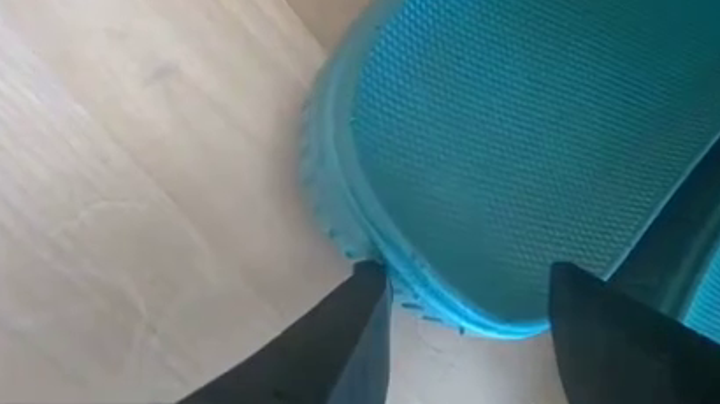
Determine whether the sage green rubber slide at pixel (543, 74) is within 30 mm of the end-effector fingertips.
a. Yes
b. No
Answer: b. No
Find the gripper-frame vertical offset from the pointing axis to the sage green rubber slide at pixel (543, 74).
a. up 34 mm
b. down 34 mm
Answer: a. up 34 mm
